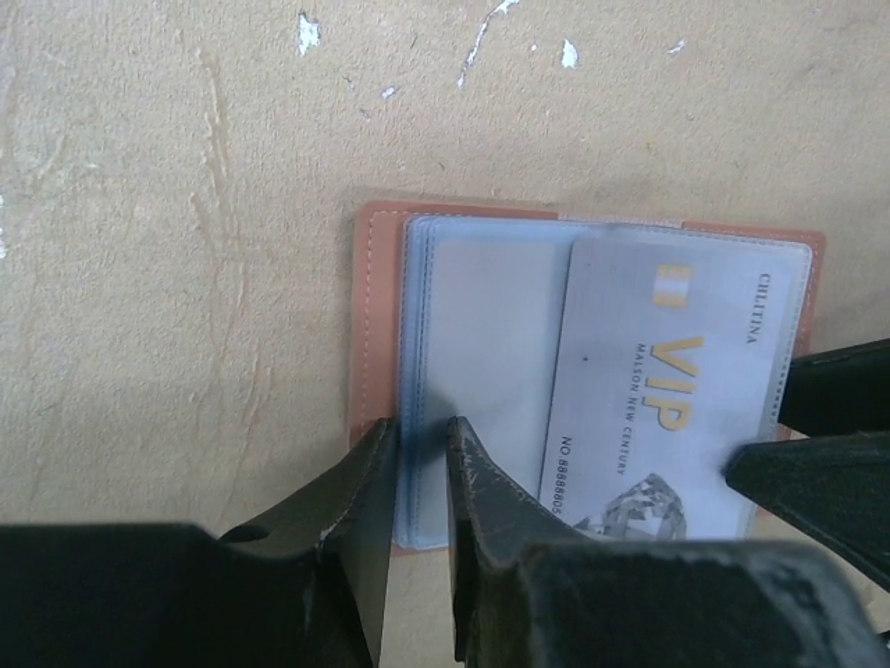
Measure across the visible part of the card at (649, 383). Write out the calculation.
Real size ~ 7.1 cm
Edges: (557, 371), (779, 400)
Size in the image = sqrt((779 - 557)**2 + (400 - 371)**2) = 224 px
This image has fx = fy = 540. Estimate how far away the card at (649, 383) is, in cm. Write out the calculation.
Depth = focal length * real size / size in the image = 540 * 7.1 / 224 = 17.1 cm
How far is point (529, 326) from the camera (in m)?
0.155
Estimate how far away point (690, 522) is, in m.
0.174
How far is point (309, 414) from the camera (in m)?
0.147
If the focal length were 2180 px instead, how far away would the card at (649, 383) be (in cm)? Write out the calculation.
Depth = focal length * real size / size in the image = 2180 * 7.1 / 224 = 69.1 cm
